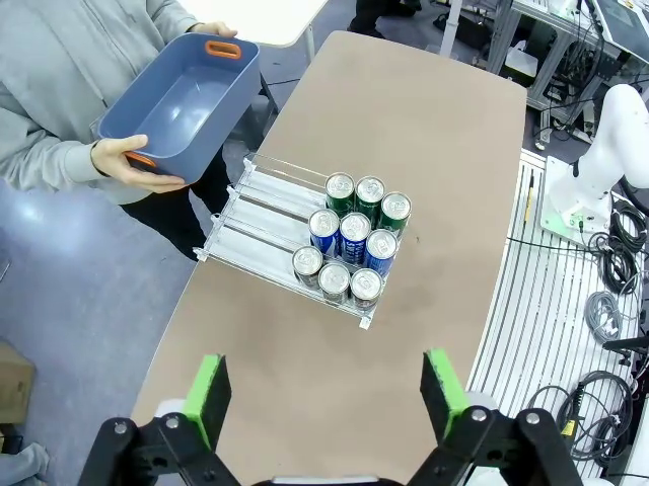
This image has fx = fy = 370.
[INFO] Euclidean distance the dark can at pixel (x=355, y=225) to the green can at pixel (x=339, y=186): 78 mm
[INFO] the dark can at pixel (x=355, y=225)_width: 39 mm
